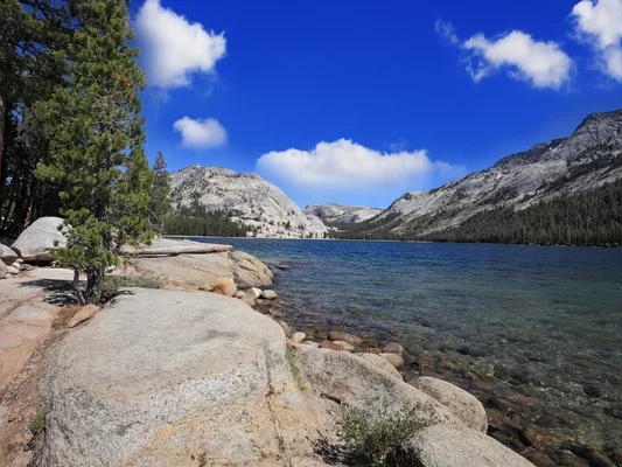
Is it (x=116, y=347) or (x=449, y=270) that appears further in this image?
(x=449, y=270)

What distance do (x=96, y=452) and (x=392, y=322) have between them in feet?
56.6

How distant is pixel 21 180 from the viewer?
3680 cm

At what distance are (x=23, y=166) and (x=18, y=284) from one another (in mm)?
27290

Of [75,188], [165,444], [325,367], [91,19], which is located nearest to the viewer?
[165,444]

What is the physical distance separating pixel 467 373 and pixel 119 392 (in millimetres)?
12295

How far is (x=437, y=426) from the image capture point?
6066mm

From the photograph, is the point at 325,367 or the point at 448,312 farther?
the point at 448,312

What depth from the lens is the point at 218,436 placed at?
593 cm

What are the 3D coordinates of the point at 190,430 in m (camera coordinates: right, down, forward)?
(-2.07, 3.39, 5.82)

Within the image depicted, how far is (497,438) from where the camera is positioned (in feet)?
29.3

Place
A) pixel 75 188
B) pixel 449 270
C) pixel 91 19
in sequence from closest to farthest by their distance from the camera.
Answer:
pixel 75 188, pixel 91 19, pixel 449 270

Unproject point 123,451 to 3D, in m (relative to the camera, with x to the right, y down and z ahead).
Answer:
(-2.94, 3.41, 5.30)

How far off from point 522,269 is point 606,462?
5575 centimetres

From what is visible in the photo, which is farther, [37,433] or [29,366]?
[29,366]

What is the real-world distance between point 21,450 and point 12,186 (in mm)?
41243

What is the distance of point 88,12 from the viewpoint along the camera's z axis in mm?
18444

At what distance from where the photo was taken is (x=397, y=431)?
6.02 meters

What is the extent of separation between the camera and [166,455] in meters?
5.40

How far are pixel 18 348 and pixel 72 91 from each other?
27.4 ft

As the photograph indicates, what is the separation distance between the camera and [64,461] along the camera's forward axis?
5.30 metres

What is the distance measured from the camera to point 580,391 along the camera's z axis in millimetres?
11788

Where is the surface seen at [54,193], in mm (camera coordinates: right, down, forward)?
(-28763, -4503, 37891)
